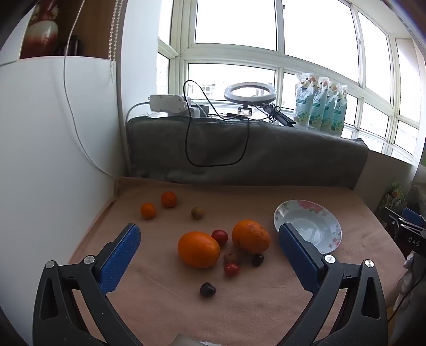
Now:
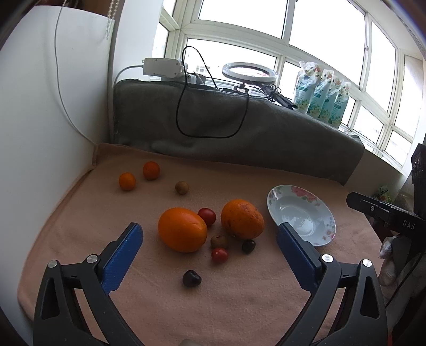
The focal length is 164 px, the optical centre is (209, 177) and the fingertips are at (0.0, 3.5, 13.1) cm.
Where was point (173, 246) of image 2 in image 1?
[191, 264]
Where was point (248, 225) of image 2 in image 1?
[255, 242]
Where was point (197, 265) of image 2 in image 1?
[212, 278]
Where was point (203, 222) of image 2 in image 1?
[216, 242]
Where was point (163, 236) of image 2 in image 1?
[182, 256]
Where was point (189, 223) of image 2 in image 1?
[203, 244]
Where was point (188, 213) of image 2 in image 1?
[202, 236]
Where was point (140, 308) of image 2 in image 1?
[164, 316]
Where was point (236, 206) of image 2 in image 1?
[243, 226]
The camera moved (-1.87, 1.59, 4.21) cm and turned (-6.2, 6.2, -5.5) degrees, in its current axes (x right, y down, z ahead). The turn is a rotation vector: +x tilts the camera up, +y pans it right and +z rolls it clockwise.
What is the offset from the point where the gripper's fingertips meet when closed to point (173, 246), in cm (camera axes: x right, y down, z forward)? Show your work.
Same point in image 1: (191, 264)
Lens distortion: too large to triangulate
Estimated depth ≈ 21.3 cm
Right of the camera ≈ -5.2 cm
Down from the camera ≈ 9.8 cm
From the fingertips = (right, down, depth) - fingertips = (-5.2, 9.8, 21.3) - (0.0, 3.5, 13.1) = (-5.2, 6.3, 8.2) cm
Between the fingers? no
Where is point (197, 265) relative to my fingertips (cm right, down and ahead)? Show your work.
Same point in image 1: (212, 278)
Lens distortion: too large to triangulate
Estimated depth ≈ 21.4 cm
Right of the camera ≈ -1.9 cm
Down from the camera ≈ 12.9 cm
From the fingertips = (right, down, depth) - fingertips = (-1.9, 12.9, 21.4) - (0.0, 3.5, 13.1) = (-1.9, 9.4, 8.3) cm
Between the fingers? no
